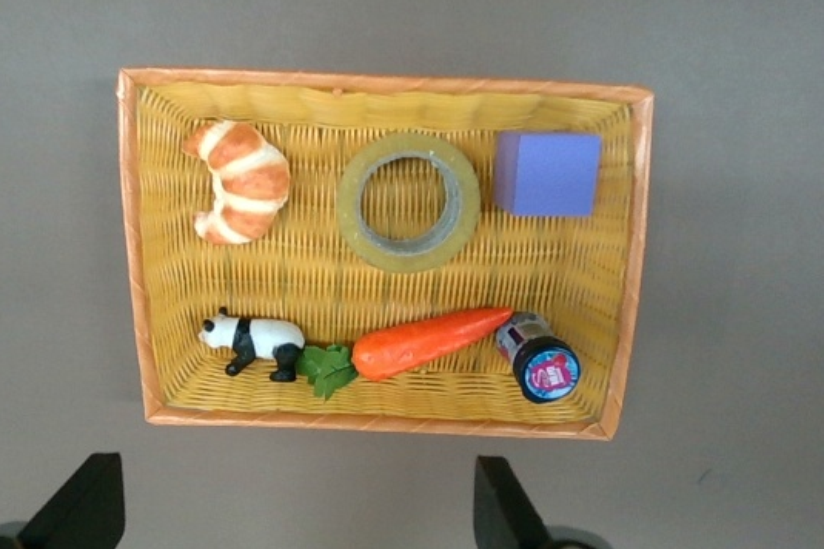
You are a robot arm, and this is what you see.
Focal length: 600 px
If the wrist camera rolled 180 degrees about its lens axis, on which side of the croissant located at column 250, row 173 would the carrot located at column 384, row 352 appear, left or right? left
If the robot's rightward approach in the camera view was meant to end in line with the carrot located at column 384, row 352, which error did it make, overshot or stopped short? stopped short
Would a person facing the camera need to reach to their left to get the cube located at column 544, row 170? yes
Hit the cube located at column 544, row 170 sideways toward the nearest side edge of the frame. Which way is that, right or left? right
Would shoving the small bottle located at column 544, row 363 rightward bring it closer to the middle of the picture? no
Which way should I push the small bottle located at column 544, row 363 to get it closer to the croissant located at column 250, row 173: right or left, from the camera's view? left
